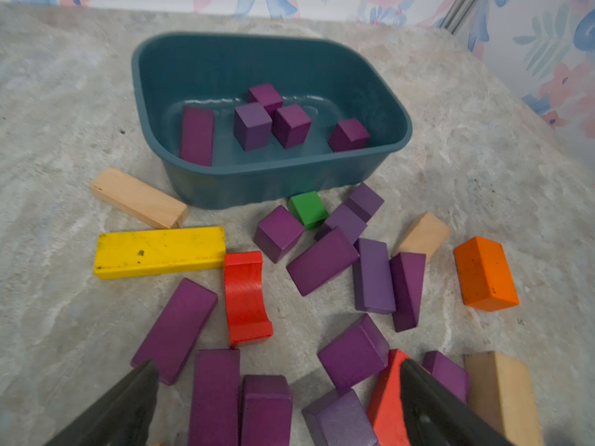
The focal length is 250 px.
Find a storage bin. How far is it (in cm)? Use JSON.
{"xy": [275, 181], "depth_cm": 20.4}
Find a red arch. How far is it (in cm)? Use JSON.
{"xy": [245, 297], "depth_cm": 18.7}
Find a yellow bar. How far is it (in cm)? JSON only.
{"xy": [160, 252], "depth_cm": 18.5}
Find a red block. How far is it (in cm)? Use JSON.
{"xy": [385, 401], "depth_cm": 17.1}
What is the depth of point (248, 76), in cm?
28.1
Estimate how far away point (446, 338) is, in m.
0.218
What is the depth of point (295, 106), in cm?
27.3
